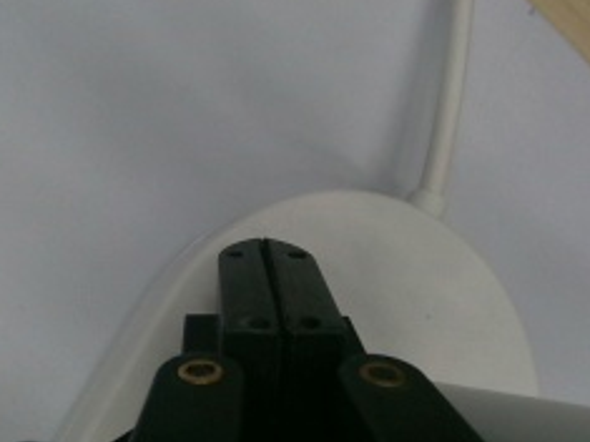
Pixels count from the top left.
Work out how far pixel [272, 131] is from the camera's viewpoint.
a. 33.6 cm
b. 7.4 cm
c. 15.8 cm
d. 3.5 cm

c. 15.8 cm

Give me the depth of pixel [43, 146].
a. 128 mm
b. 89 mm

a. 128 mm

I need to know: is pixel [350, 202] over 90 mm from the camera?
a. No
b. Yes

b. Yes

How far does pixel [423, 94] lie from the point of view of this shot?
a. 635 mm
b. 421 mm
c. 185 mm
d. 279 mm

c. 185 mm

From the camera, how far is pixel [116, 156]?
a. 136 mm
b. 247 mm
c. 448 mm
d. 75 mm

a. 136 mm

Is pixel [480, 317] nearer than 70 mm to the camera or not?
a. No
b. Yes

a. No

